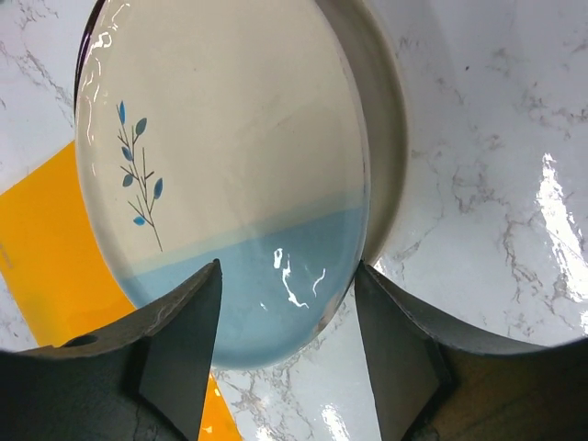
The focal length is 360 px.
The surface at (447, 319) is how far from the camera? The surface at (447, 319) is at a depth of 8.7 centimeters.
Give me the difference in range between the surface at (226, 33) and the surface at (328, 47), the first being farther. Along the optical axis, the surface at (226, 33) is offset behind the surface at (328, 47) by 2.6 centimeters.
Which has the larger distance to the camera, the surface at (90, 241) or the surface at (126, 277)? Between the surface at (90, 241) and the surface at (126, 277), the greater distance from the camera belongs to the surface at (90, 241).
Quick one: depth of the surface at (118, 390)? The image puts the surface at (118, 390) at a depth of 6.1 centimeters.
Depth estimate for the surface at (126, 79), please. The surface at (126, 79) has a depth from the camera of 20.1 centimeters.
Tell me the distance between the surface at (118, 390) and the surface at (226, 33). The estimated distance from the surface at (226, 33) to the surface at (118, 390) is 15.4 centimeters.
